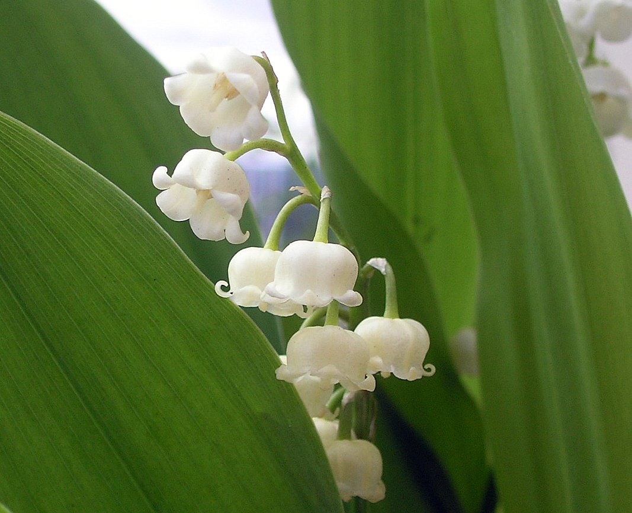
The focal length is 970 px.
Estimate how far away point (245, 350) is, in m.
0.083
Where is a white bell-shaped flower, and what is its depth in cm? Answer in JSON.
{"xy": [221, 97], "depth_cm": 8.2}
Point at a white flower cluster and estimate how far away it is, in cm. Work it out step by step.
Position in the image: (289, 269)
Opposite edges: (188, 67), (384, 494)
Size in pixels = √((384 - 188)² + (494 - 67)²) = 470 px
Physical size ≈ 3.9 cm
Depth = focal length · physical size / size in pixels = 970 · 3.9 / 470 = 8.0 cm
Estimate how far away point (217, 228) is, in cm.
8.3
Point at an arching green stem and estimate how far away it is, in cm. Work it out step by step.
Position in the image: (286, 134)
Opposite edges: (257, 56), (317, 199)
Size in pixels = √((317 - 257)² + (199 - 56)²) = 155 px
Physical size ≈ 1.3 cm
Depth = focal length · physical size / size in pixels = 970 · 1.3 / 155 = 8.1 cm
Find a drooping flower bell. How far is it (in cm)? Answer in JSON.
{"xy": [315, 269], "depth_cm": 7.9}
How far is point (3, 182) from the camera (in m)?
0.079
